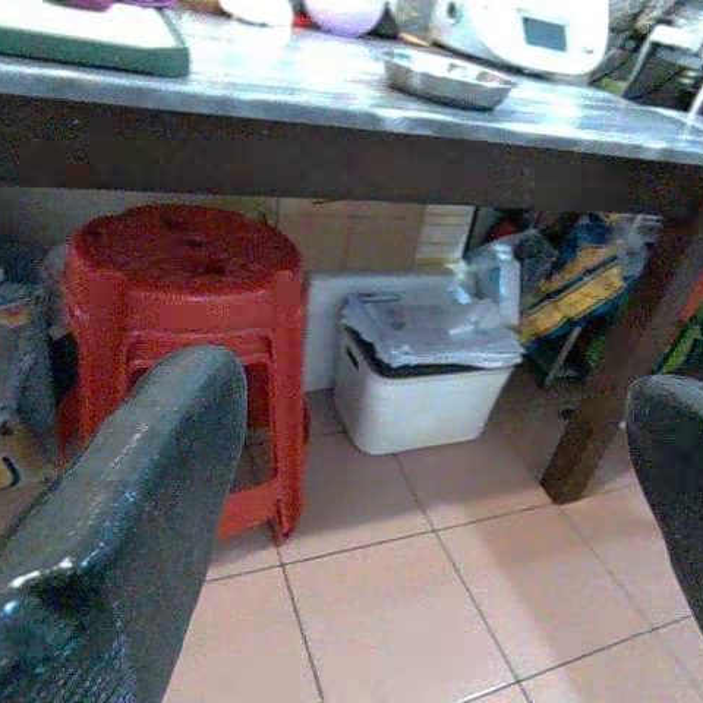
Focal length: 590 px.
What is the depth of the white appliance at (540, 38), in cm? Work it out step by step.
Actual size: about 31.0 cm
Edge pixels: (432, 38), (607, 38)
Apparent size = 607 - 432 = 175 px
Depth = focal length * actual size / apparent size = 590 * 31.0 / 175 = 104.5 cm
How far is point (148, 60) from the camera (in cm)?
46.3
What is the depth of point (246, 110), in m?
0.486
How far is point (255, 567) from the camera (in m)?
0.944
